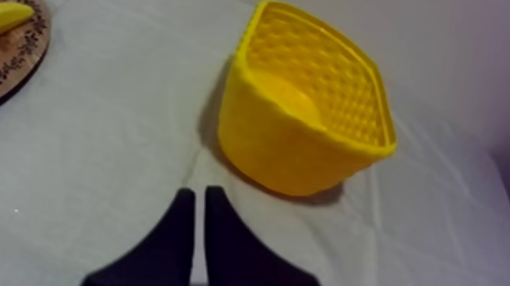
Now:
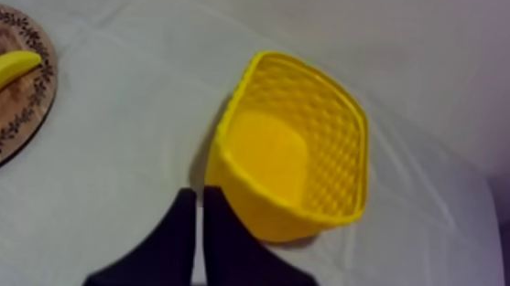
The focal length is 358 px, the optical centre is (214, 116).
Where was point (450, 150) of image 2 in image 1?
[450, 123]
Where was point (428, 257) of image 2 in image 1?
[451, 220]
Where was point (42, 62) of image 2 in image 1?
[34, 16]
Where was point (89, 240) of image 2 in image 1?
[87, 194]
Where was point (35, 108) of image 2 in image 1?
[26, 56]
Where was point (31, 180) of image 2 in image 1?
[19, 128]
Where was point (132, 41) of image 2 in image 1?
[127, 6]
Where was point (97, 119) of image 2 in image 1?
[94, 71]
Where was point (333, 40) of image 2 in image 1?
[328, 12]
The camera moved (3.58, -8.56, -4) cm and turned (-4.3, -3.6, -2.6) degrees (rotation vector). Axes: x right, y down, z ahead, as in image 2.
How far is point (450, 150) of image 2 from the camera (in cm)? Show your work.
Same point in image 1: (450, 123)
Lens distortion: too large to triangulate
Depth by eye ≈ 67.3 cm
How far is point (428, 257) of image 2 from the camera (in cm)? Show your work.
Same point in image 1: (451, 220)
Lens distortion: too large to triangulate
Depth by eye ≈ 47.3 cm
